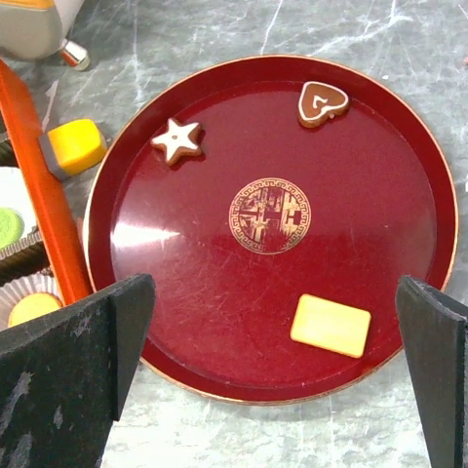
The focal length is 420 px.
Leave the leftmost of the two items and take the other. Which one gets taken, the star or the yellow rectangle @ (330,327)?
the yellow rectangle
If you read the image row by row starting at the top edge, which of the yellow rectangle or the star comes up first?
the star
Suppose the image is cut down the middle and the two halves trade places. Would the part of the red plate @ (350,177) then sit in the left-hand half?
yes
To reach the yellow rectangle starting at the star, which would be the wrong way to move in the image, right or left?
left
